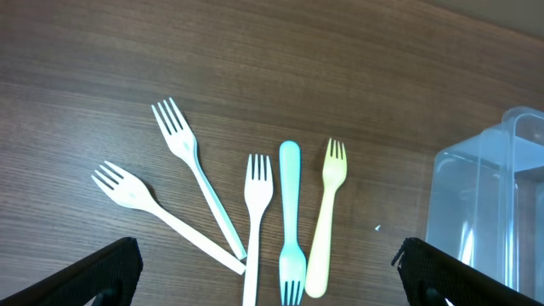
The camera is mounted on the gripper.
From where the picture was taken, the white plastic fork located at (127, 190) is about 24.7 cm away.
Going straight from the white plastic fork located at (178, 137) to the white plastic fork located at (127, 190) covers 6.9 cm.
